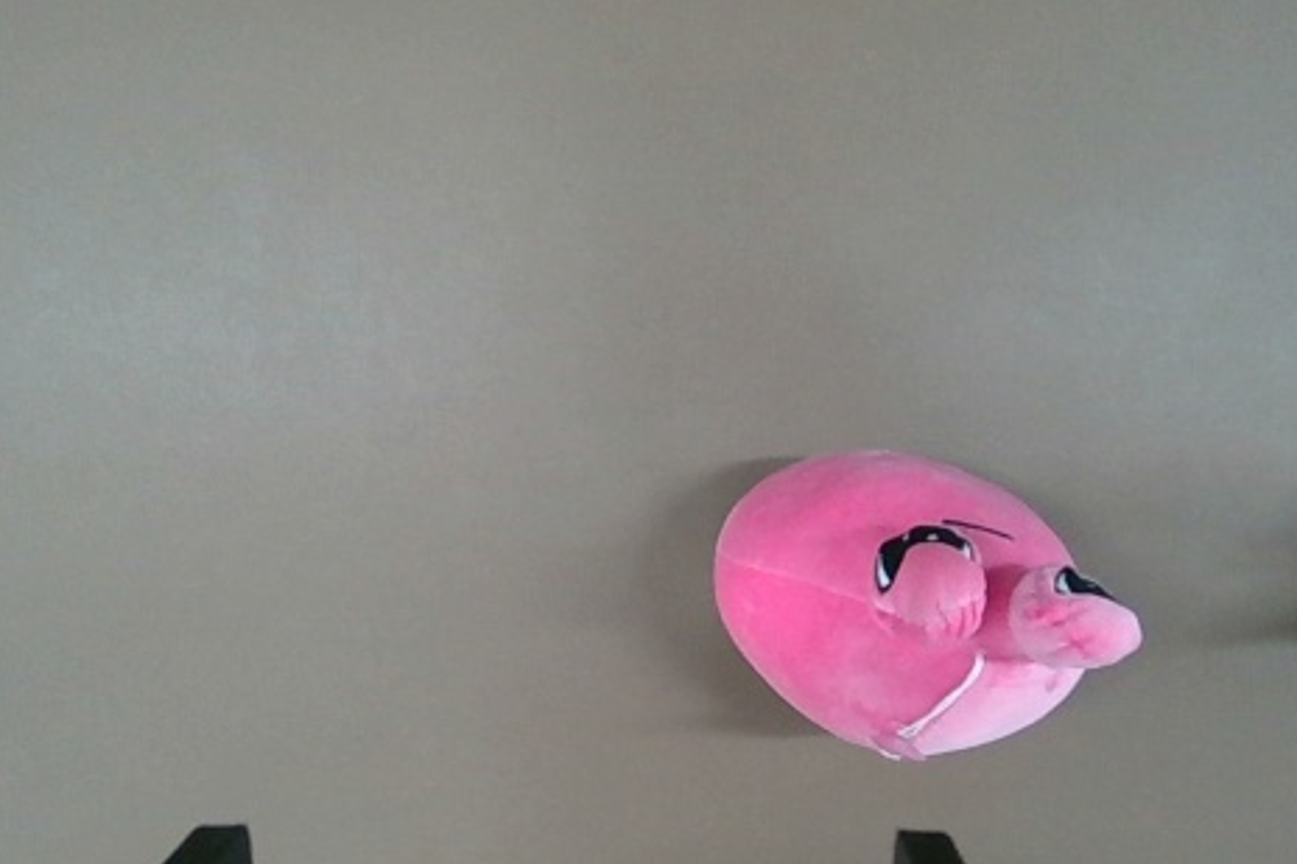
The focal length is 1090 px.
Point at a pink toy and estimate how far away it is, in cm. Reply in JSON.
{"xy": [915, 610], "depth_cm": 44.1}
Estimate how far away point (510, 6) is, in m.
0.601
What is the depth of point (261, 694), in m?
0.631
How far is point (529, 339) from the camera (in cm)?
61.8
